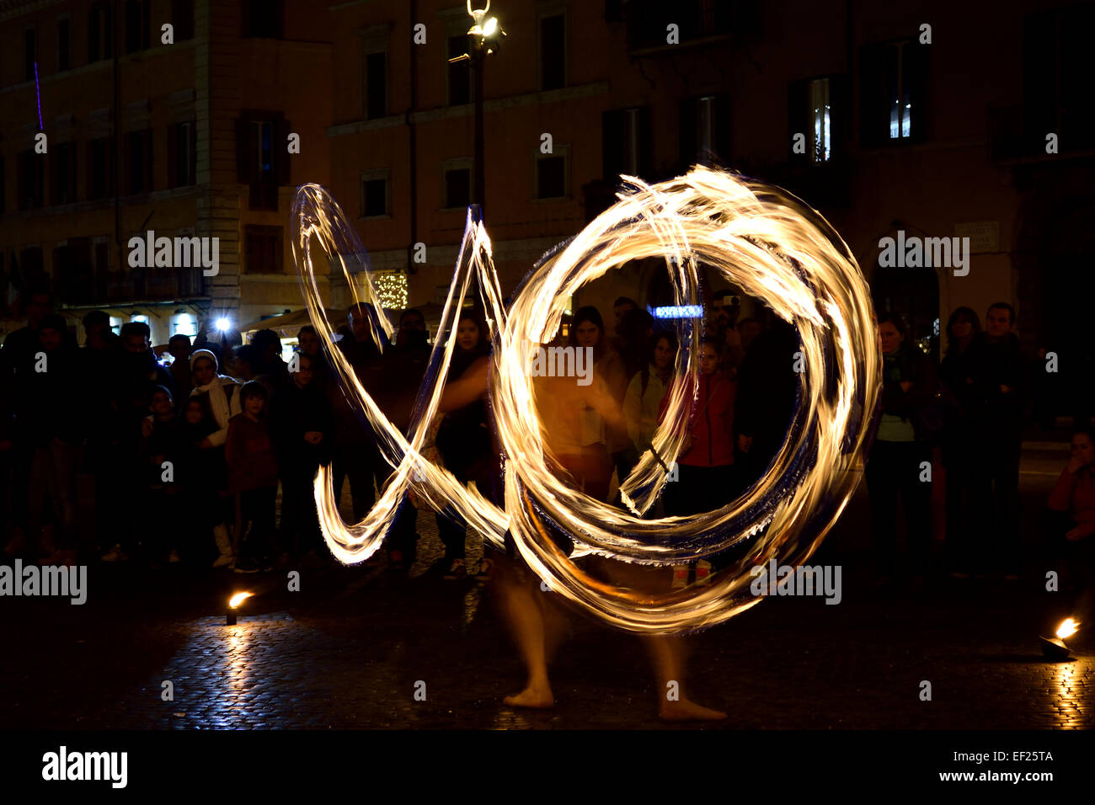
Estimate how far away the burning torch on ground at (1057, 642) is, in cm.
747.7
